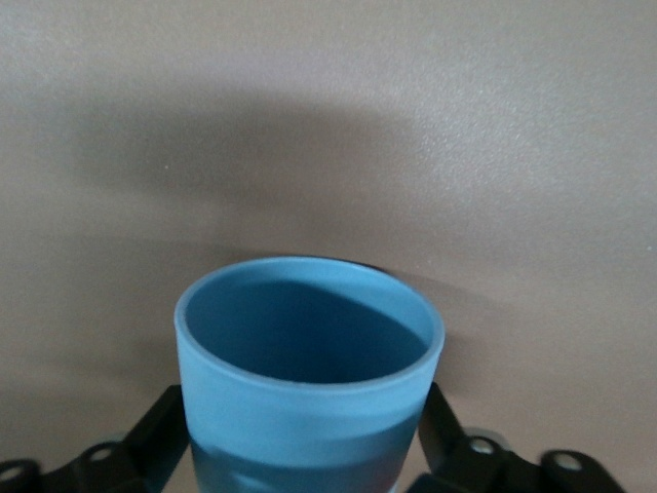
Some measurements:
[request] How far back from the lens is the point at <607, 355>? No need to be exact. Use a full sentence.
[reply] From the lens, the point at <607, 355> is about 152 millimeters away.
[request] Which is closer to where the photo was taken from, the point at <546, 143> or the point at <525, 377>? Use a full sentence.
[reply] Depth-wise, of the point at <546, 143> and the point at <525, 377>, the nearer is the point at <546, 143>.
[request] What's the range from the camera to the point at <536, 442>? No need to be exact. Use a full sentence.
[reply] The range from the camera to the point at <536, 442> is 164 millimeters.
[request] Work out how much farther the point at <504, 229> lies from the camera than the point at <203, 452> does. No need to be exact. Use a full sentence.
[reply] The depth gap between the point at <203, 452> and the farther point at <504, 229> is 29 millimeters.
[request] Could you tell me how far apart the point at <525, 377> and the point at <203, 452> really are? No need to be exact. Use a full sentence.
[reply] The direct distance between the point at <525, 377> and the point at <203, 452> works out to 121 millimeters.
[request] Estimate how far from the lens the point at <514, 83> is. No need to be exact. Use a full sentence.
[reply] The distance between the lens and the point at <514, 83> is 127 millimeters.
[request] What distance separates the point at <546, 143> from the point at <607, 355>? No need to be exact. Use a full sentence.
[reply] A straight line from the point at <546, 143> to the point at <607, 355> would be 86 millimeters long.
